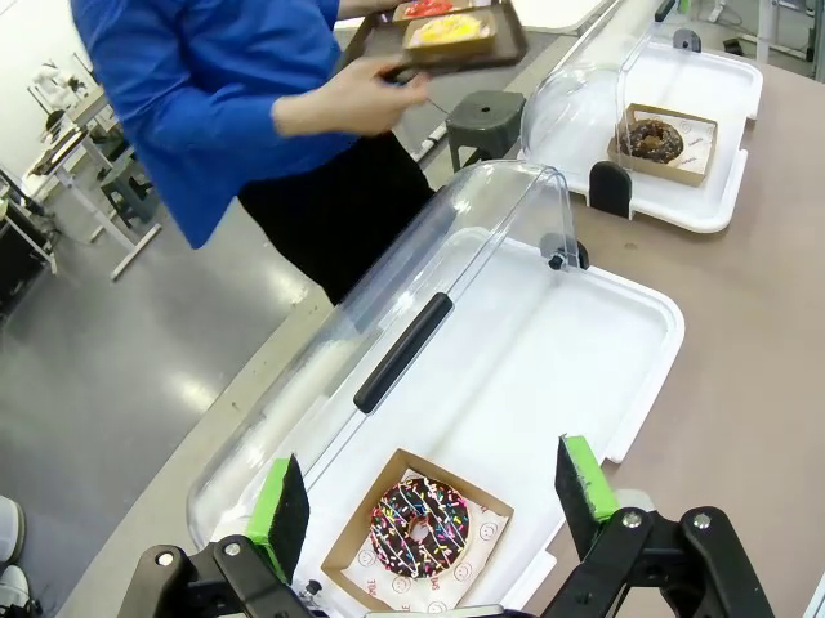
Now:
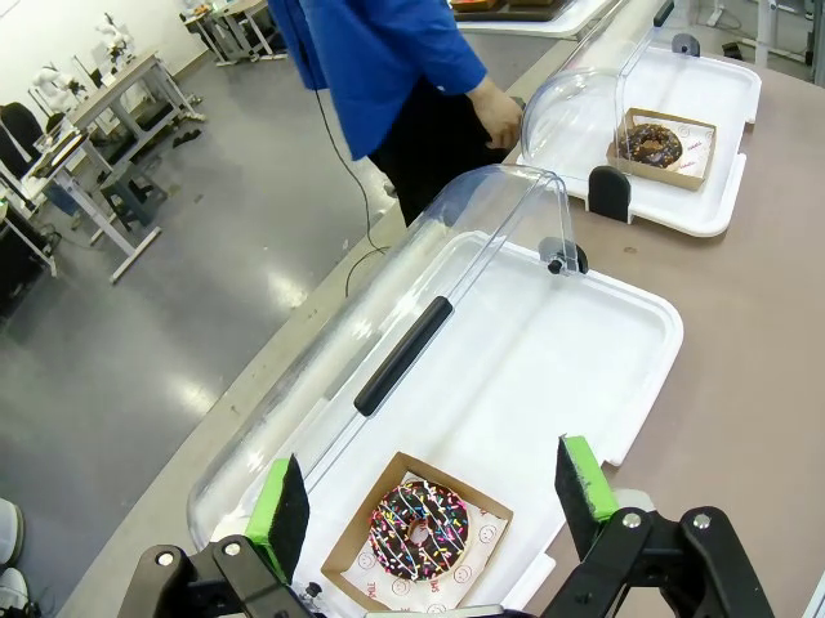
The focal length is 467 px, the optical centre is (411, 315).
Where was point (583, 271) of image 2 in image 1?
[584, 266]
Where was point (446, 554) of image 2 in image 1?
[447, 551]
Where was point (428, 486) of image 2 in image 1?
[428, 483]
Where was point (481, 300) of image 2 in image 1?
[481, 296]
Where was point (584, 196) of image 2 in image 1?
[585, 192]
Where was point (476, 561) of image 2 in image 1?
[476, 559]
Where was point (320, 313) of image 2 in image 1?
[320, 309]
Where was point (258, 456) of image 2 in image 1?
[259, 452]
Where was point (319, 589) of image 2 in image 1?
[319, 586]
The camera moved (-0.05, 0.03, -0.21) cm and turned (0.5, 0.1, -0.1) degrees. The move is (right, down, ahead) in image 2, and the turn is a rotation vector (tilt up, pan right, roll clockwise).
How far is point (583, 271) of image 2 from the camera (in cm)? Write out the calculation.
In image 1: (584, 266)
Lens distortion: small
With the camera's turn undone = (584, 266) rotated by (-0.5, -0.1, 0.1) degrees = (583, 270)
Disparity in y = 270 − 271 = -1 px, too small to triangulate
Depth ≈ 48.2 cm
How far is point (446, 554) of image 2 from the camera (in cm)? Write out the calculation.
In image 1: (447, 551)
Lens distortion: too large to triangulate
Depth ≈ 36.2 cm
